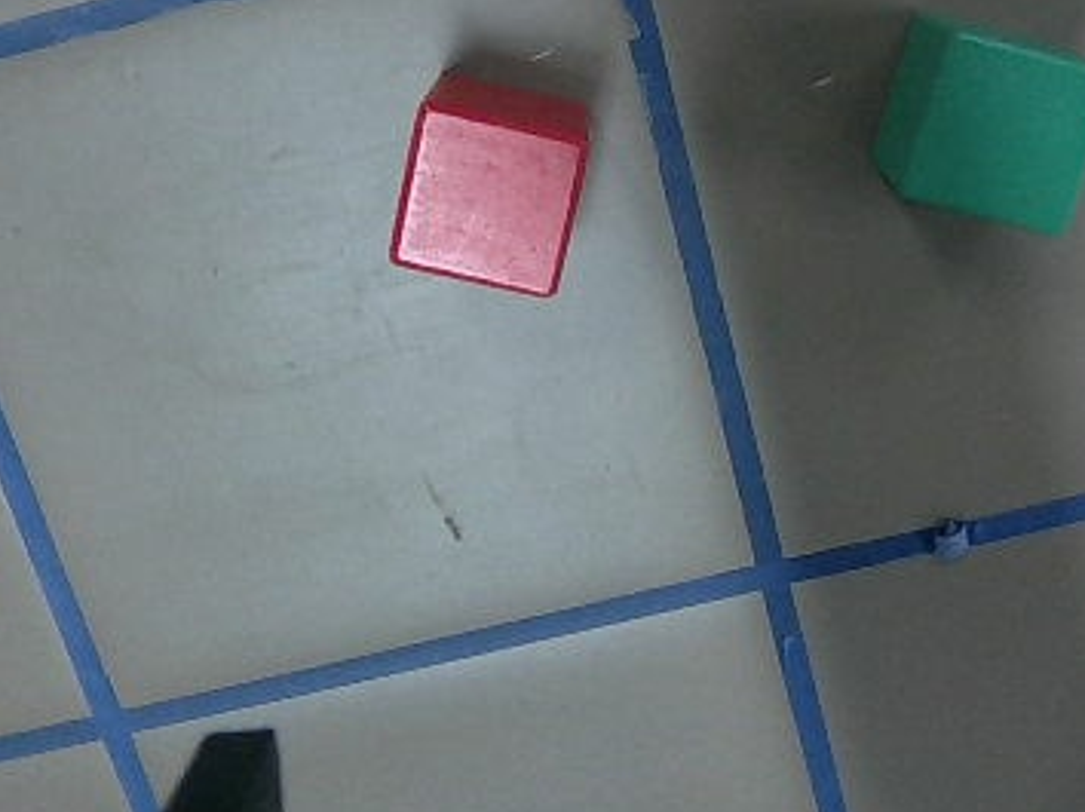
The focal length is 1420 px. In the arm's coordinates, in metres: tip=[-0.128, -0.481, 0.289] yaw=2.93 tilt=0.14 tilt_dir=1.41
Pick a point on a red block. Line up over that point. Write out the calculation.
Red block: pixel (494, 179)
Where the gripper would land: (631, 192)
Gap right in the image ≈ -0.040 m
Gap up in the image ≈ 0.015 m
Image right, in the arm's axes = (cos(yaw), sin(yaw)) = (cos(2.93), sin(2.93)) = (-0.978, 0.210)
Image up, in the arm's axes = (-sin(yaw), cos(yaw)) = (-0.210, -0.978)
Move = gap right × image right + gap up × image up = -0.040 × (-0.978, 0.210) + 0.015 × (-0.210, -0.978) = (0.036, -0.023) m
Goal = tip + move = (-0.128, -0.481) + (0.036, -0.023) = (-0.092, -0.504) m
Distance to move = √(0.036² + (-0.023)²) = 0.043 m
Already lined up (within 0.02 m)? 0.043 ≥ 0.02, so no
